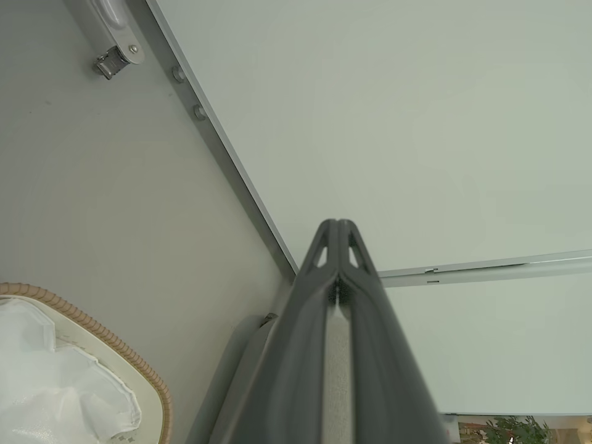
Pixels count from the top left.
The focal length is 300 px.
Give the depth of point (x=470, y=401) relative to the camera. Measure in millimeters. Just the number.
1173
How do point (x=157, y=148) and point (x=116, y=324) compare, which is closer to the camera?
point (x=116, y=324)
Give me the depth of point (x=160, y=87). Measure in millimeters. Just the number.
751
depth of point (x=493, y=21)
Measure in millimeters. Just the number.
503
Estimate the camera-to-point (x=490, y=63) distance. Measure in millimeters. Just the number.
539
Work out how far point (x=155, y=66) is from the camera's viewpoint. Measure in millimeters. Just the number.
753
